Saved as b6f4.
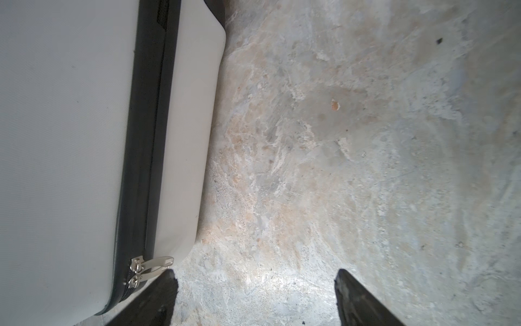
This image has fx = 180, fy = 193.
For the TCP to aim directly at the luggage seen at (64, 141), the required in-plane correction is 112 millimetres to the left and 55 millimetres up.
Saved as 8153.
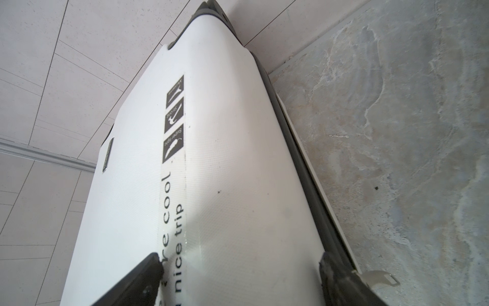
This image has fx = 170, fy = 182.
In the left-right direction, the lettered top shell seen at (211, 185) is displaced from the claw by 13 millimetres to the left.
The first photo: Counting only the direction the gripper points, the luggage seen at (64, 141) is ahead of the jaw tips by 48 millimetres.
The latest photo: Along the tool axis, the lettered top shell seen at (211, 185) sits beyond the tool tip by 23 millimetres.
